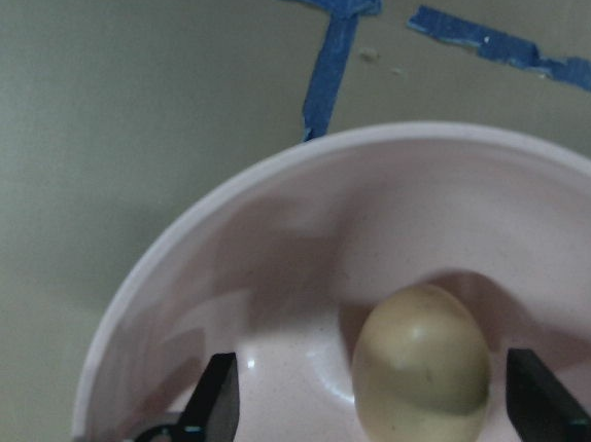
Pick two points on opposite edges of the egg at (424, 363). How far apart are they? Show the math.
Real size ≈ 4.1 cm
Opposite edges: (352, 363), (488, 363)
Apparent size = 488 − 352 = 136 px
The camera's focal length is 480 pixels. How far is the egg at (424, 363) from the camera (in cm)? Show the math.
Depth = focal length × real size / apparent size = 480 × 4.1 / 136 = 14.5 cm
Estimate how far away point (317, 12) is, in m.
0.156
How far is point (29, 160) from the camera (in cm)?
15.7
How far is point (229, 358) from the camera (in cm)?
13.4
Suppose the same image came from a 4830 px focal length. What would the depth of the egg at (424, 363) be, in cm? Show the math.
Depth = focal length × real size / apparent size = 4830 × 4.1 / 136 = 145.6 cm
